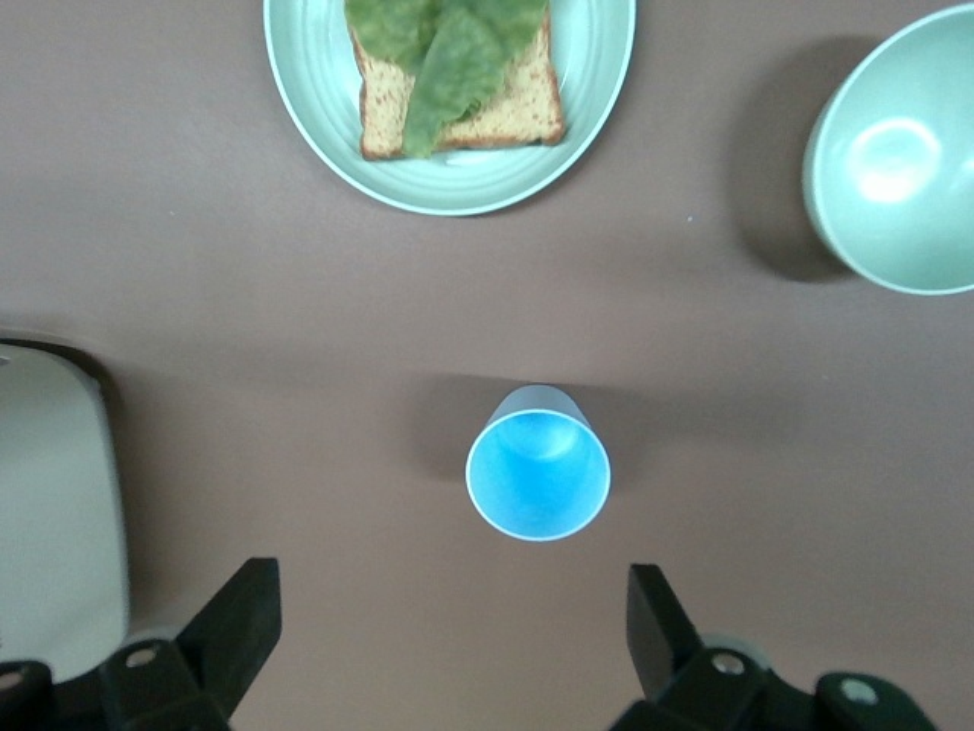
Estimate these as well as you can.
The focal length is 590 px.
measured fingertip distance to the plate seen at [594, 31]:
30.3 centimeters
